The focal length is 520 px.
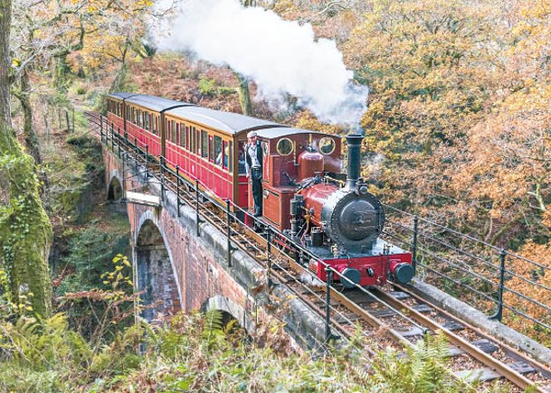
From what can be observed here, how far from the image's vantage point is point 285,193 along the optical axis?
30.0 feet

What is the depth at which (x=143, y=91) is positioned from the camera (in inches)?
1250

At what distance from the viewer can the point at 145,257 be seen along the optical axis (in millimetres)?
17406

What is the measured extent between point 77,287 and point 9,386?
1683 cm

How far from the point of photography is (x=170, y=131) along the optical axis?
53.9 feet

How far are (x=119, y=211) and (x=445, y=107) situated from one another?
16566 millimetres

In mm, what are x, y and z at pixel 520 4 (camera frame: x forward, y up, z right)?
(14086, 5210, 6660)

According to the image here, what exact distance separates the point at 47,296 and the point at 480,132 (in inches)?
427

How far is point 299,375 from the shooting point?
407 cm

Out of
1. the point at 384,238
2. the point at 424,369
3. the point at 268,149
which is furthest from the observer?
the point at 384,238

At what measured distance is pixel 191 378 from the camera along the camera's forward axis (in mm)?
4191

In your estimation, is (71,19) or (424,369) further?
(71,19)

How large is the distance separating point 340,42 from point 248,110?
539 centimetres

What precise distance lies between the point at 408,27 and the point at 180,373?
16.3 metres

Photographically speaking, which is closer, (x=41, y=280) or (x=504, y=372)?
(x=504, y=372)

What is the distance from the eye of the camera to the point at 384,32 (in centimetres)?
1922

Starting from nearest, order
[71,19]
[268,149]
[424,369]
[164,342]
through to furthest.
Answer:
[424,369] → [164,342] → [268,149] → [71,19]

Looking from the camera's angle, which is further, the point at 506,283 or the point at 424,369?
the point at 506,283

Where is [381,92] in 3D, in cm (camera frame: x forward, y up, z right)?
(1889, 379, 386)

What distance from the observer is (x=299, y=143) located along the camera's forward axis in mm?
9562

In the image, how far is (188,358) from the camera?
465cm

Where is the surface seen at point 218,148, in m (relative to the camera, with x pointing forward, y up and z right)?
(11.88, 1.10, -1.31)

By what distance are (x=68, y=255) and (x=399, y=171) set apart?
14.9 meters
